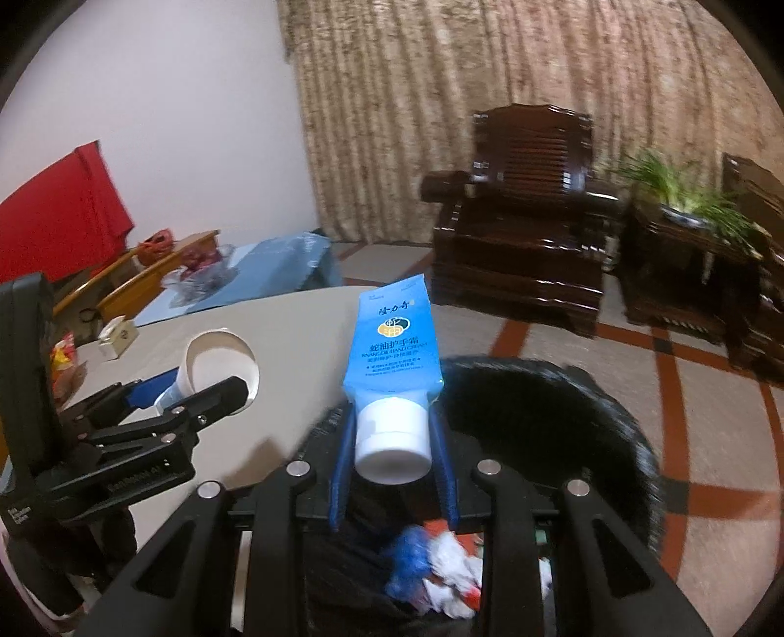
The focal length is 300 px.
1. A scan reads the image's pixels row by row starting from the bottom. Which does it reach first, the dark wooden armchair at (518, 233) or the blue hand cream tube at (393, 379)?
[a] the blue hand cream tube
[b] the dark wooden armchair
[a] the blue hand cream tube
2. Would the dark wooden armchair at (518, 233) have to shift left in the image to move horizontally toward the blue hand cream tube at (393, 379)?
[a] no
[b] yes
[b] yes
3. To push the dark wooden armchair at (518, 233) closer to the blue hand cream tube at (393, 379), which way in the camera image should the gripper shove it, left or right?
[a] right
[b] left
[b] left
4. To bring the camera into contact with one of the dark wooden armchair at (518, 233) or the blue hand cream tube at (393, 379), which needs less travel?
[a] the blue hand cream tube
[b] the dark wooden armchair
[a] the blue hand cream tube
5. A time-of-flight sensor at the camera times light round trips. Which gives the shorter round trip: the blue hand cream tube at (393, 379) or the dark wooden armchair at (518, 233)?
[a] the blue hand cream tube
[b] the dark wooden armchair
[a] the blue hand cream tube
